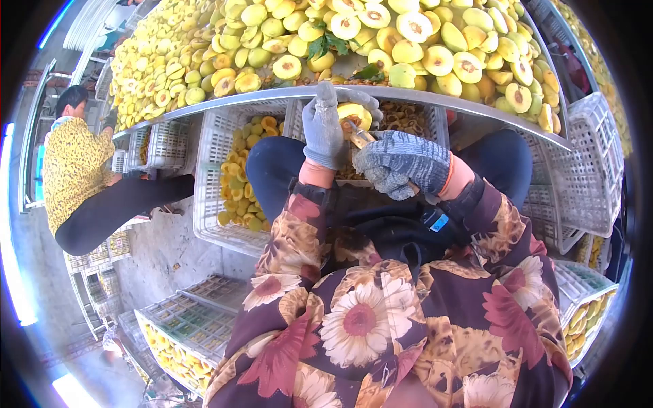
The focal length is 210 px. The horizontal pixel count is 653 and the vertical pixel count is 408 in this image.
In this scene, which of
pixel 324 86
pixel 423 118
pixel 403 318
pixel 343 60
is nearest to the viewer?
pixel 403 318

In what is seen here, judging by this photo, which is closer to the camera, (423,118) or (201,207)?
(423,118)

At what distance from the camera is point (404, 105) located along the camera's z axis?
2.053 ft

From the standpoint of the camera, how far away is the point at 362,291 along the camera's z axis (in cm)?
20.7

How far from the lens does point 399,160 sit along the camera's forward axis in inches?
8.68

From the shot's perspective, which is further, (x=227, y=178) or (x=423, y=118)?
(x=227, y=178)

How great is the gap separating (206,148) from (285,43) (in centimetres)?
47.0

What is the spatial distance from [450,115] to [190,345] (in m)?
1.068

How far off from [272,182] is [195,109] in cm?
31.9

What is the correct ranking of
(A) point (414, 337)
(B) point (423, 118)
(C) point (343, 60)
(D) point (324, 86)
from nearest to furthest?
1. (A) point (414, 337)
2. (D) point (324, 86)
3. (C) point (343, 60)
4. (B) point (423, 118)

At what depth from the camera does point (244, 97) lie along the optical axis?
1.280 ft

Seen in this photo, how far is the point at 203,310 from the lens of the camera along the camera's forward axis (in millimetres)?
665

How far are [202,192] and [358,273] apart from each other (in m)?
0.664

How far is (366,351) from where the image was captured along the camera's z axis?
148mm

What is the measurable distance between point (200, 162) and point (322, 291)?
25.27 inches

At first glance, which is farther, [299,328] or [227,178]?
[227,178]

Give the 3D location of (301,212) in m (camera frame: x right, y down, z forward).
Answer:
(-0.024, 0.010, 0.296)

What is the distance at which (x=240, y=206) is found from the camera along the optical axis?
2.591ft

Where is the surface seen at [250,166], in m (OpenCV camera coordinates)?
(-0.142, -0.082, 0.413)

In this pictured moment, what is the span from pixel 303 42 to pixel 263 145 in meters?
0.244

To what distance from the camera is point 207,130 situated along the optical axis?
0.647 m

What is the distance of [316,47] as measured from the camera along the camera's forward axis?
34.5cm

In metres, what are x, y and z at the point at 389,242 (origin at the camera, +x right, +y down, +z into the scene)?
(0.109, 0.057, 0.309)
